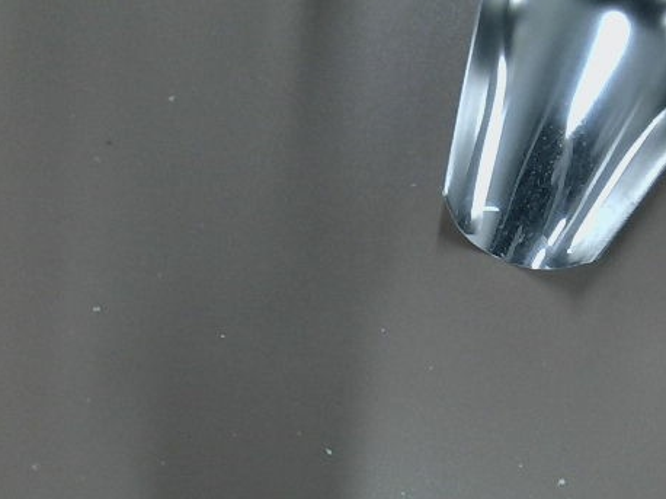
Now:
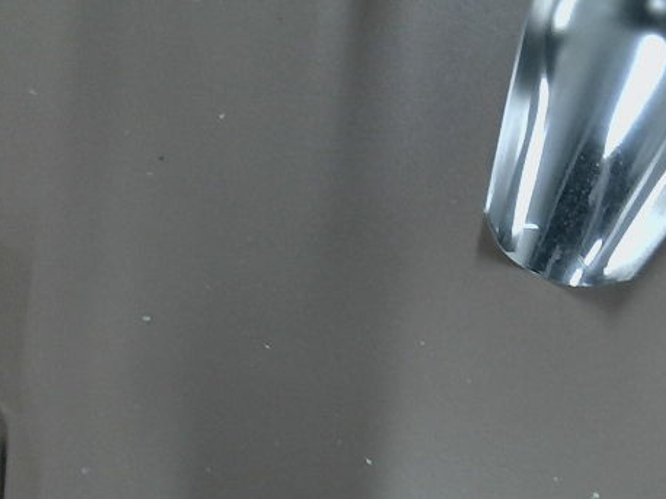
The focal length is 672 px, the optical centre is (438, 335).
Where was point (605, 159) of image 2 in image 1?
[568, 138]
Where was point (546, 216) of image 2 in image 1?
[506, 198]
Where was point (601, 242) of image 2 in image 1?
[564, 222]
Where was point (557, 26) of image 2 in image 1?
[515, 2]
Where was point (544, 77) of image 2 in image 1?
[502, 55]
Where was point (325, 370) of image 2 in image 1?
[283, 359]
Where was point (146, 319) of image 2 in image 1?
[96, 309]
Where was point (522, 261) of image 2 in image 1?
[483, 244]
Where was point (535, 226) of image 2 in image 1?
[496, 208]
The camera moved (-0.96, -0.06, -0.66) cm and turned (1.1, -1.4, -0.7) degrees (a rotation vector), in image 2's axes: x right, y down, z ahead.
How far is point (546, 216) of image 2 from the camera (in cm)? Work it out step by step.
Same point in image 1: (506, 198)
Lens distortion: small
With the camera's turn undone = (506, 198) rotated by (-1.1, 1.4, 0.7) degrees = (524, 212)
Disparity in x = 524 - 546 = -22 px
Pixels from centre = 524 - 438 = 86 px
Depth = (focal length · move right - pixels from centre · move ahead) / disparity = (672 · (-0.96) - 86 · (-0.66)) / (-22) = (-645.12 - (-56.76)) / (-22) = -588.36 / (-22) = 26.7 cm
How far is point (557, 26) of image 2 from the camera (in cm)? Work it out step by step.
Same point in image 1: (515, 2)
Lens distortion: small
With the camera's turn undone = (515, 2) rotated by (-1.1, 1.4, 0.7) degrees = (535, 18)
Disparity in x = 535 - 557 = -22 px
Pixels from centre = 535 - 438 = 97 px
Depth = (focal length · move right - pixels from centre · move ahead) / disparity = (672 · (-0.96) - 97 · (-0.66)) / (-22) = (-645.12 - (-64.02)) / (-22) = -581.1 / (-22) = 26.4 cm
